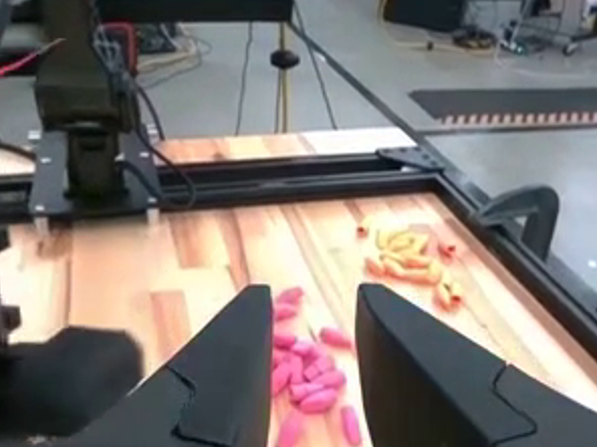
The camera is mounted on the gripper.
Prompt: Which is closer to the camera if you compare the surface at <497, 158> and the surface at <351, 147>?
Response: Closer: the surface at <351, 147>

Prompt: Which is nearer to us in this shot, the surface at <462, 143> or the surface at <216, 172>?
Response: The nearer one is the surface at <216, 172>.

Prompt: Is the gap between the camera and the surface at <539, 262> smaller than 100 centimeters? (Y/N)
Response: Y.

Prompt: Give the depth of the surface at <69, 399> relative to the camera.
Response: Close to 25.9 centimeters.

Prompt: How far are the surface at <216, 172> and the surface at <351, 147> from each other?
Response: It comes to 18.2 centimeters.

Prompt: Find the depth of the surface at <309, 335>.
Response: Around 50.9 centimeters.

